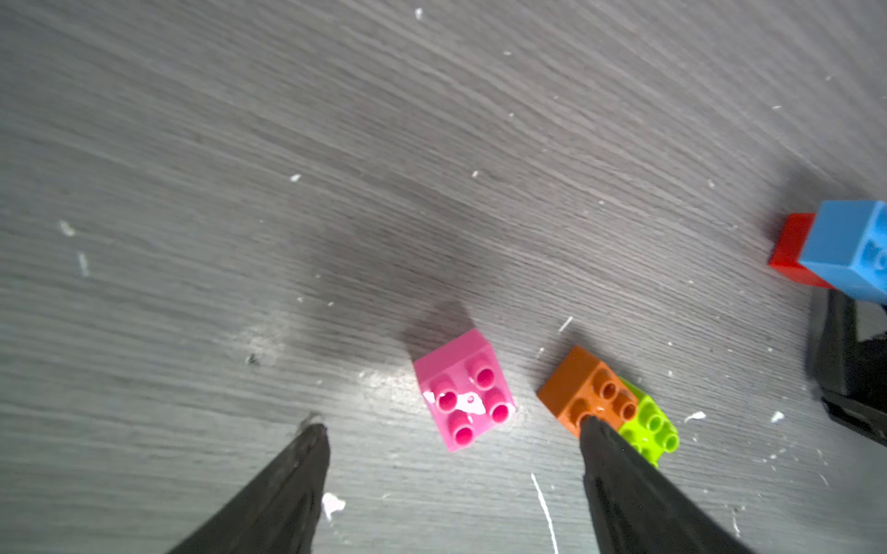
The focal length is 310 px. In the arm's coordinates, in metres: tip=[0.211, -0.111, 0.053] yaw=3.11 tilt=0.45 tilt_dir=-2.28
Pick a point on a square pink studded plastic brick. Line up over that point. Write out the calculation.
Square pink studded plastic brick: at (463, 385)
Spot straight below the gripper: (436, 408)
Gap right in the image ~ 0.011 m
Gap up in the image ~ 0.005 m
Image right, in the arm's axes = (cos(yaw), sin(yaw)) = (cos(3.11), sin(3.11)) = (-1.000, 0.032)
Image up, in the arm's axes = (-sin(yaw), cos(yaw)) = (-0.032, -1.000)
Move = gap right * image right + gap up * image up = 0.011 * (-1.000, 0.032) + 0.005 * (-0.032, -1.000) = (-0.011, -0.005) m
Target = tip + move = (0.211, -0.111) + (-0.011, -0.005) = (0.200, -0.116) m
Distance to move = sqrt((-0.011)**2 + (-0.005)**2) = 0.012 m
Lined up before the move (within 0.02 m)? 0.012 < 0.02, so yes
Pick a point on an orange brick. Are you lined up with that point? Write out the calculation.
Orange brick: at (583, 391)
Spot straight below the gripper: (436, 408)
Gap right in the image ~ 0.066 m
Gap up in the image ~ -0.005 m, ignoring height (the point only appears above the landing spot because of the viewpoint)
Image right, in the arm's axes = (cos(yaw), sin(yaw)) = (cos(3.11), sin(3.11)) = (-1.000, 0.032)
Image up, in the arm's axes = (-sin(yaw), cos(yaw)) = (-0.032, -1.000)
Move = gap right * image right + gap up * image up = 0.066 * (-1.000, 0.032) + (-0.005) * (-0.032, -1.000) = (-0.066, 0.007) m
Target = tip + move = (0.211, -0.111) + (-0.066, 0.007) = (0.145, -0.104) m
Distance to move = sqrt((-0.066)**2 + 0.007**2) = 0.066 m
Lined up (within 0.02 m)? 0.066 >= 0.02, so no
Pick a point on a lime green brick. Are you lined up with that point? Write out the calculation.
Lime green brick: at (651, 433)
Spot straight below the gripper: (436, 408)
Gap right in the image ~ 0.106 m
Gap up in the image ~ -0.032 m
Image right, in the arm's axes = (cos(yaw), sin(yaw)) = (cos(3.11), sin(3.11)) = (-1.000, 0.032)
Image up, in the arm's axes = (-sin(yaw), cos(yaw)) = (-0.032, -1.000)
Move = gap right * image right + gap up * image up = 0.106 * (-1.000, 0.032) + (-0.032) * (-0.032, -1.000) = (-0.105, 0.035) m
Target = tip + move = (0.211, -0.111) + (-0.105, 0.035) = (0.106, -0.076) m
Distance to move = sqrt((-0.105)**2 + 0.035**2) = 0.111 m
Lined up (within 0.02 m)? 0.111 >= 0.02, so no
